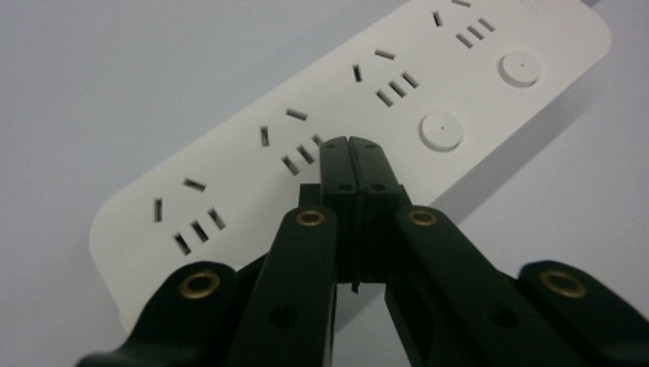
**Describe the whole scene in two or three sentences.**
A white power strip with several sockets and two round buttons lies diagonally on a plain, pale surface. A black gripper with brass-coloured rings at its joints reaches in from the bottom of the view, with its jaws closed over the strip.

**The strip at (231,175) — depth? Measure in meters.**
0.111

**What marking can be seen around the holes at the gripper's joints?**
Each of those holes is ringed with a brass-coloured circle.

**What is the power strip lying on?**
A plain, pale surface

